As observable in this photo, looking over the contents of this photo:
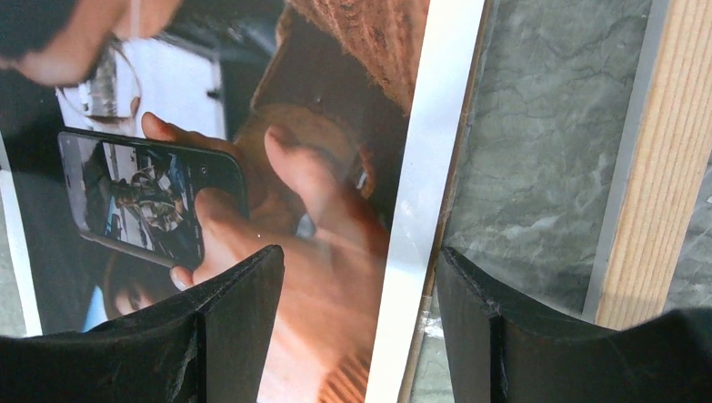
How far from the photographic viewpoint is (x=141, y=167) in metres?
0.211

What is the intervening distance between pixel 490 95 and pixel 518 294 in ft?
0.217

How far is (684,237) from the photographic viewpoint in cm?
11.4

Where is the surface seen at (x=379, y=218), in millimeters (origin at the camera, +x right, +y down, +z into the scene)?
(9, 7, 155)

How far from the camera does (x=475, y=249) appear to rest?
5.73 inches

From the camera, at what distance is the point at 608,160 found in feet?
0.383

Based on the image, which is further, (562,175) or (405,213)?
(405,213)

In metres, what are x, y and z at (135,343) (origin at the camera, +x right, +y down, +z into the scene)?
(-0.033, 0.021, 0.061)

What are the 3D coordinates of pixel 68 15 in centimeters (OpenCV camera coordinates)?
(-14.1, -9.2, 20.0)

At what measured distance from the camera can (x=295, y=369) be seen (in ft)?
0.678

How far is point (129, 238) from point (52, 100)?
0.288ft

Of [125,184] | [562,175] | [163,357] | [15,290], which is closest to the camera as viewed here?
[163,357]

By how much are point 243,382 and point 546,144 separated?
114 millimetres

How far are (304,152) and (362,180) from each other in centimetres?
2.7

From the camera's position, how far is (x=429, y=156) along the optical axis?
0.138 metres

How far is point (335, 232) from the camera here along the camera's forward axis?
6.57 inches

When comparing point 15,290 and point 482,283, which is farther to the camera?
point 15,290

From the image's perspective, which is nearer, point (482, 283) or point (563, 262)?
point (482, 283)

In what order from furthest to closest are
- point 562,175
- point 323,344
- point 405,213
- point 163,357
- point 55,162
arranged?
point 55,162 > point 323,344 > point 405,213 > point 562,175 > point 163,357

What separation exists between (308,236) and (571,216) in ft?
0.341

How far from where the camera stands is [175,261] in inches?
8.81

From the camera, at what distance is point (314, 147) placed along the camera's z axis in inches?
6.24
